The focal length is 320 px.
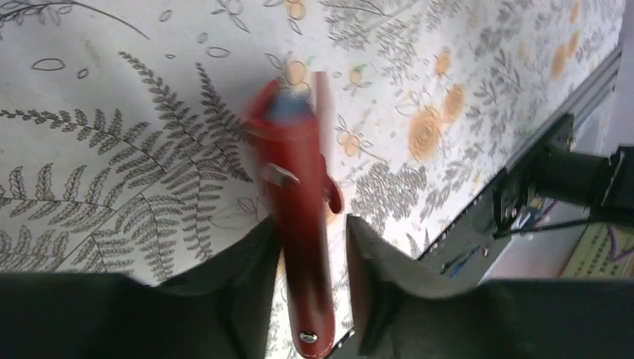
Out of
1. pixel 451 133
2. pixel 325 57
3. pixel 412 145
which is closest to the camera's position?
pixel 325 57

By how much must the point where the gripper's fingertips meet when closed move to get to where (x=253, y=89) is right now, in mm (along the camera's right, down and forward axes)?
(-29, -63, 4)

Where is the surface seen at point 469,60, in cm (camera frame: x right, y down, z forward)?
(12.4, -10.0, 26.2)

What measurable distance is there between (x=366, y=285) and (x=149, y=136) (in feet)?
0.342

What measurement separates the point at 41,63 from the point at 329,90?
0.125 m

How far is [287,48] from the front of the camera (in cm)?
15.9

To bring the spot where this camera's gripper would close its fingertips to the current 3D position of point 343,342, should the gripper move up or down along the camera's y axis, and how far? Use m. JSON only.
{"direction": "down", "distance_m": 0.108}

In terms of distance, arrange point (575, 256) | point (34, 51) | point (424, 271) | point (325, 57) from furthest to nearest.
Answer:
1. point (575, 256)
2. point (325, 57)
3. point (34, 51)
4. point (424, 271)

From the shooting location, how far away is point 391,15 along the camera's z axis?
0.196m

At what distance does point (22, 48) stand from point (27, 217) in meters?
0.057

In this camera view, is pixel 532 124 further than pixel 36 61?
Yes

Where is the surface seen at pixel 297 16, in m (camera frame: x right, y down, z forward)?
(-0.010, -0.082, 0.158)

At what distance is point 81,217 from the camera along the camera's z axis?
0.407 ft

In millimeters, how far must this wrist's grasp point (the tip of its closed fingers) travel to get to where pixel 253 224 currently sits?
41

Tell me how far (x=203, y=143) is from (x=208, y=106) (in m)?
0.017

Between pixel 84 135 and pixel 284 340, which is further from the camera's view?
pixel 284 340

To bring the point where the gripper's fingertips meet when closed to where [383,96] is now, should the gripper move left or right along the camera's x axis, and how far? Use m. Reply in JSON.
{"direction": "right", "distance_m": 0.044}

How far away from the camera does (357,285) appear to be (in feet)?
0.359

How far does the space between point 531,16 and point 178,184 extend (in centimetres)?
35.3

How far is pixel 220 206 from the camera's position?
0.159 meters

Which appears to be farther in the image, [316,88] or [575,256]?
[575,256]

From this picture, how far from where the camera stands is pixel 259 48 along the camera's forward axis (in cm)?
15.1

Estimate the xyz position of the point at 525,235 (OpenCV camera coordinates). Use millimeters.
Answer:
(296, 76, 457)

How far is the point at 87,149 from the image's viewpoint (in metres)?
0.120

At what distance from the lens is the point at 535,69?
34.5cm

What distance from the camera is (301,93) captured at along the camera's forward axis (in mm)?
171

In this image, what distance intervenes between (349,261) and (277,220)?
3.7 cm
